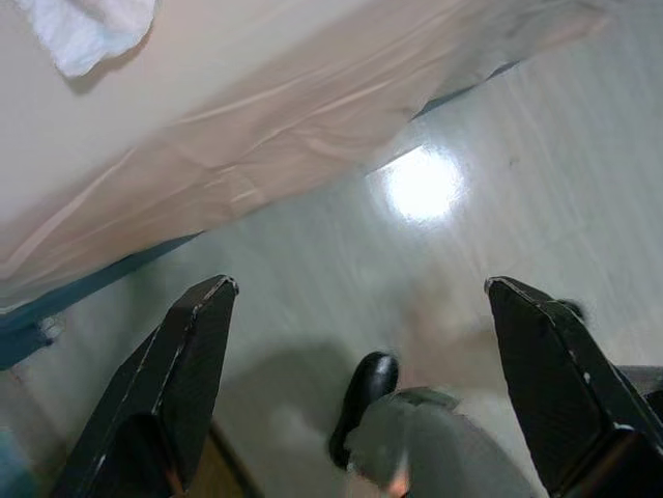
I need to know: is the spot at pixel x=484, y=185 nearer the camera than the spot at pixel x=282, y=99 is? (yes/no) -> No
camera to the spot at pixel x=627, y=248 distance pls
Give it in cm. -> Around 68 cm.
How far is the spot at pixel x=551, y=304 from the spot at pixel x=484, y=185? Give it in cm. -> Approximately 63 cm.
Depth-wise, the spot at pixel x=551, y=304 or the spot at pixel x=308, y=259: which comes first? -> The spot at pixel x=551, y=304, by the look of it.
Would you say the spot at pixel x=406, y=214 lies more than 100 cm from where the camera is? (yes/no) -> No
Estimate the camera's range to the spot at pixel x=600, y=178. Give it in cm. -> Around 68 cm.
